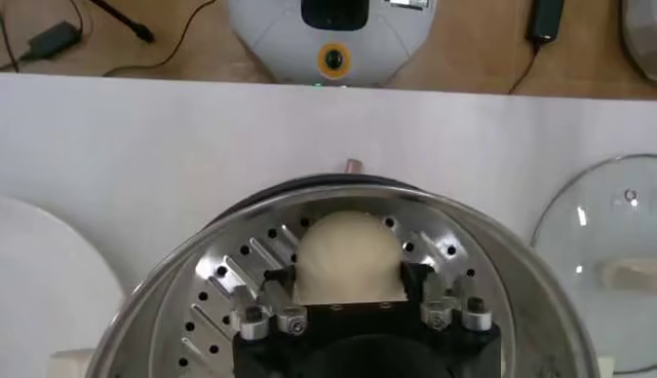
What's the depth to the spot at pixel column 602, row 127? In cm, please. 41.5
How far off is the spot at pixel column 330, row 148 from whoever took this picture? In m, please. 0.389
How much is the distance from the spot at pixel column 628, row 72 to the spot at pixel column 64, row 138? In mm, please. 1697
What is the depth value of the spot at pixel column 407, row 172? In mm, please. 398
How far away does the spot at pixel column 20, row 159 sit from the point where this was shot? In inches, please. 13.9
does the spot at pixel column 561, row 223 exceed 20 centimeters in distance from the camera yes
